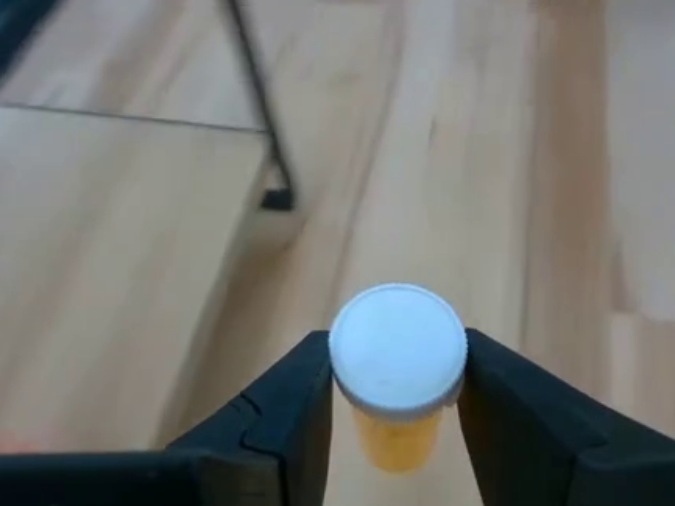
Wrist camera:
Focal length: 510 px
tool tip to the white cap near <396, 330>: 0.017 metres
